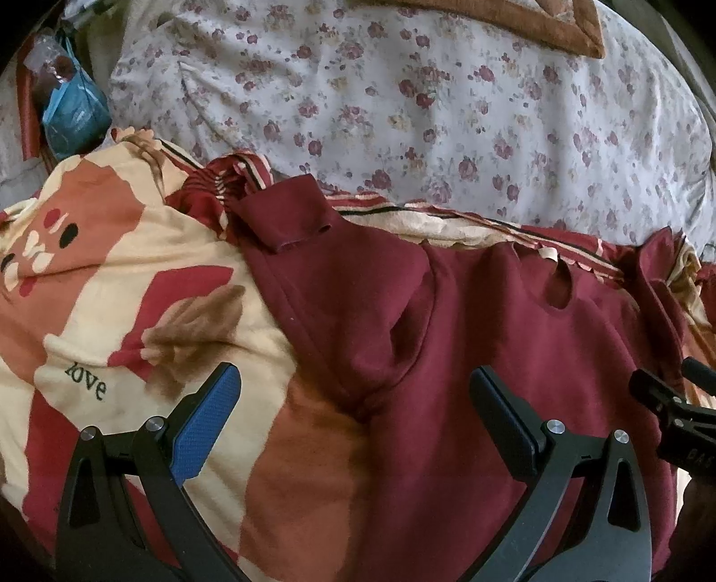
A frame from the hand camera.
> how much deeper in the frame is the blanket at x=134, y=287 than the spot at pixel x=401, y=365
Use a full sentence.
The blanket at x=134, y=287 is more remote from the camera than the spot at pixel x=401, y=365 by 58 mm.
> What depth does the camera see the spot at pixel x=313, y=288 at? Use a full sentence.
The distance from the camera to the spot at pixel x=313, y=288 is 224 mm.
> Identify the one closer to the camera: the spot at pixel x=266, y=104 or the spot at pixel x=303, y=415. Use a full sentence.
For the spot at pixel x=266, y=104 versus the spot at pixel x=303, y=415, closer to the camera is the spot at pixel x=303, y=415.
> Depth comparison between the spot at pixel x=236, y=250 and the spot at pixel x=153, y=374: which is farther? Use a full sentence.
Of the spot at pixel x=236, y=250 and the spot at pixel x=153, y=374, the camera is farther from the spot at pixel x=236, y=250.
